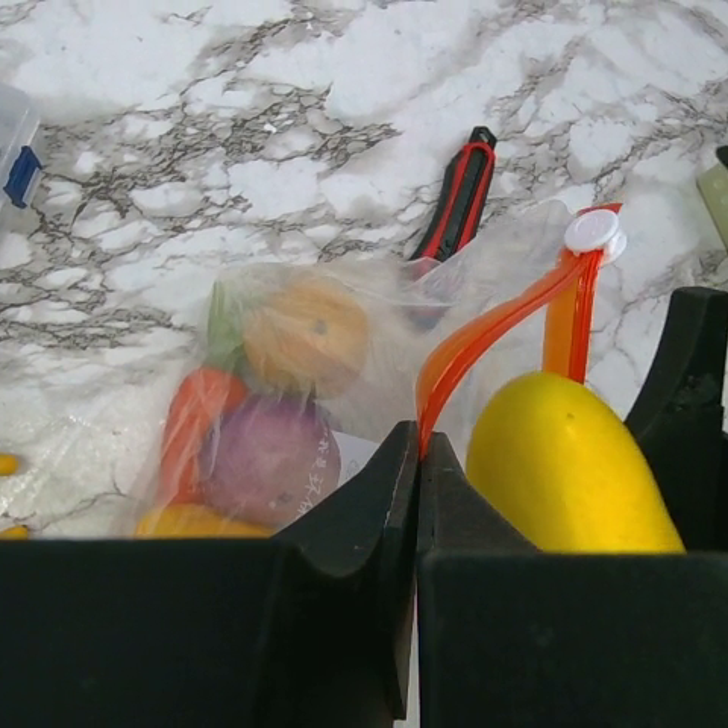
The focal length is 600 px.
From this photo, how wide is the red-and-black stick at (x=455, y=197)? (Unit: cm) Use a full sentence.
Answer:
Side to side, the width of the red-and-black stick at (x=455, y=197) is about 3.2 cm.
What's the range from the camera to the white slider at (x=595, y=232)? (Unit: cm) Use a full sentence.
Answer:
In this image, the depth of the white slider at (x=595, y=232) is roughly 16.3 cm.
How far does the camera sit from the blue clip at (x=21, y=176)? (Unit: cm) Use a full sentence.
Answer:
Looking through the camera, the blue clip at (x=21, y=176) is about 30.5 cm away.
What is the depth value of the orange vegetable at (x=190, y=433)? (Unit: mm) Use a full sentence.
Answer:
Measured from the camera, the orange vegetable at (x=190, y=433) is 334 mm away.
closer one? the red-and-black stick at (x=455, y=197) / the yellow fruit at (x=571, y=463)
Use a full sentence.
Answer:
Comparing the red-and-black stick at (x=455, y=197) and the yellow fruit at (x=571, y=463), the smaller distance from the camera belongs to the yellow fruit.
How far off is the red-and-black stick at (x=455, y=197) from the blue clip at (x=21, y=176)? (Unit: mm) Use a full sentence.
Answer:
In the real scene, the blue clip at (x=21, y=176) and the red-and-black stick at (x=455, y=197) are separated by 254 mm, point to point.
